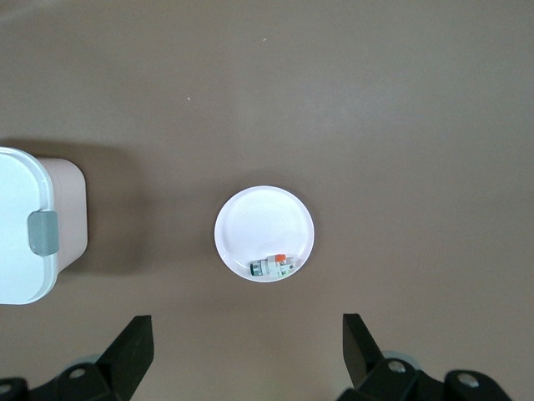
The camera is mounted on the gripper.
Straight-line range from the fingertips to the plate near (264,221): 17.6 inches.
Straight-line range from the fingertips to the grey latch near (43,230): 17.0 inches.
